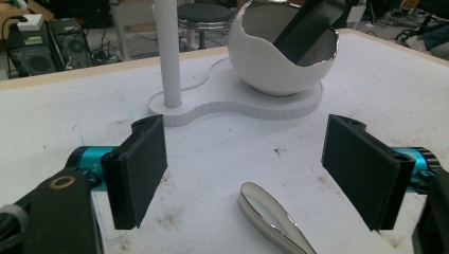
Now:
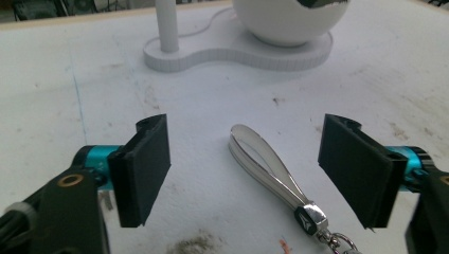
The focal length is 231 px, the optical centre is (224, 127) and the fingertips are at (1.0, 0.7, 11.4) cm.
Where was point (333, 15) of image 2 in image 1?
[322, 69]
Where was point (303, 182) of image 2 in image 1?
[313, 237]
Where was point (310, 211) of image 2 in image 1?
out of view
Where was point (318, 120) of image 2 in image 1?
[318, 168]
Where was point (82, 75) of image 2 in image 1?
[88, 134]
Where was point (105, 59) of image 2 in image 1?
[110, 116]
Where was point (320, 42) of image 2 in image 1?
[312, 90]
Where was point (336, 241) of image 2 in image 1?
out of view
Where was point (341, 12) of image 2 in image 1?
[329, 65]
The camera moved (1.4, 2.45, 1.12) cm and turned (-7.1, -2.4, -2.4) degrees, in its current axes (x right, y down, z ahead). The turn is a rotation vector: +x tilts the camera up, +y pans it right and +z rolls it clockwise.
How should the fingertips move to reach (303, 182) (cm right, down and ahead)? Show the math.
Same point in image 1: (313, 237)
Lens distortion: small
Corrected for the turn = (313, 237) rotated by (7.1, 2.4, 2.4) degrees = (316, 209)
Parallax in y = 209 - 182 = 27 px
Pixels from centre = 209 - 127 = 82 px
Depth = (focal length * move down - pixels from centre * move ahead) / parallax = (231 * 2.45 - 82 * 1.12) / 27 = (565.95 - 91.84) / 27 = 474.11 / 27 = 17.6 cm
Right of the camera = (x - centre x) * depth / focal length = (303 - 224) * 17.6 / 231 = 6.0 cm
Down from the camera = (y - centre y) * depth / focal length = (182 - 127) * 17.6 / 231 = 4.2 cm
From the fingertips = (right, down, depth) - fingertips = (6.0, 4.2, 17.6) - (1.0, 0.7, 11.4) = (5.0, 3.5, 6.2) cm
Between the fingers? no
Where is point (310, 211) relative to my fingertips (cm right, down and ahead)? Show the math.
Same point in image 1: out of view, so can't triangulate
Depth by eye ~ 13.9 cm
Right of the camera = (x - centre x) * depth / focal length = (310 - 224) * 13.9 / 231 = 5.2 cm
Down from the camera = (y - centre y) * depth / focal length = (211 - 127) * 13.9 / 231 = 5.1 cm
From the fingertips = (right, down, depth) - fingertips = (5.2, 5.1, 13.9) - (1.0, 0.7, 11.4) = (4.2, 4.4, 2.5) cm
Between the fingers? no
